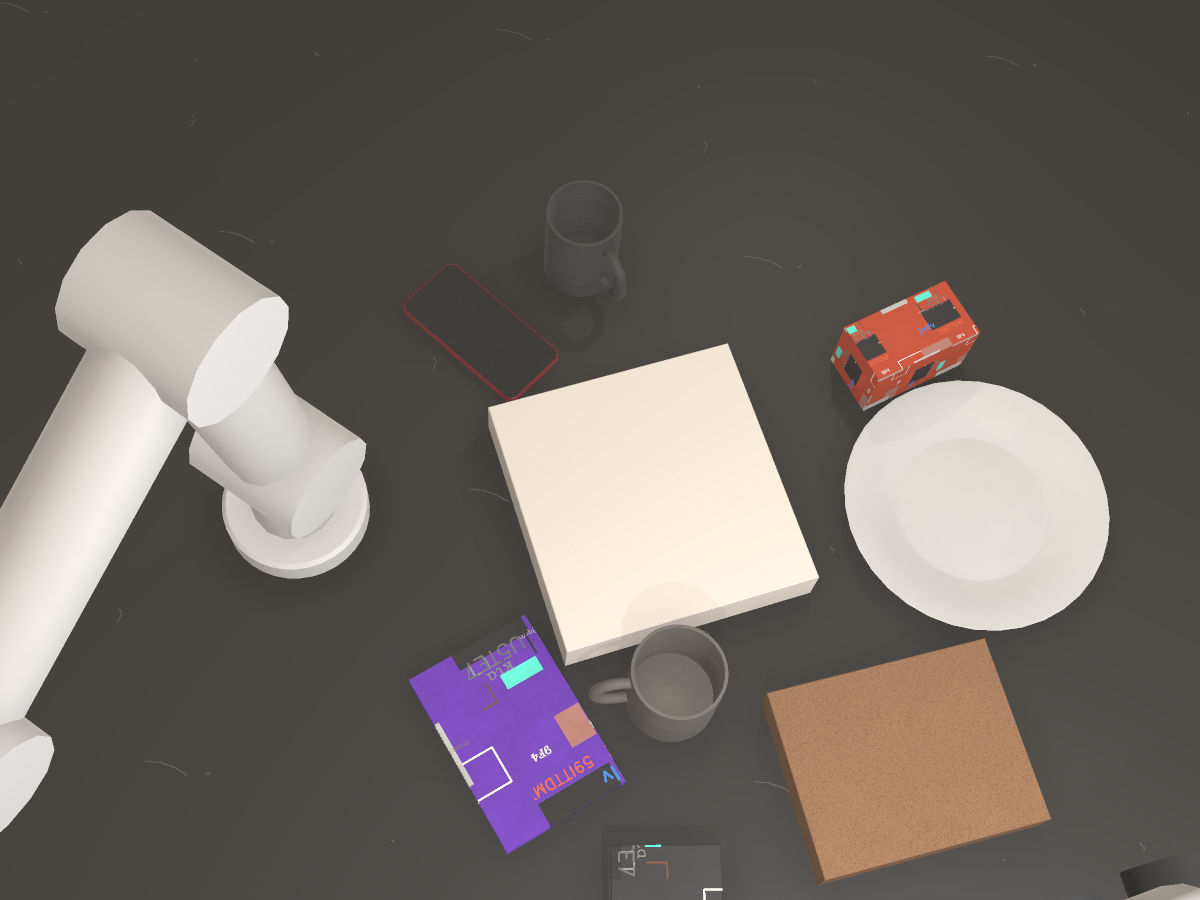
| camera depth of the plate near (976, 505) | 5.1ft |
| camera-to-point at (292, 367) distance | 5.1ft |
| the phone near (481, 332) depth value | 5.2ft |
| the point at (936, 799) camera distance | 4.6ft |
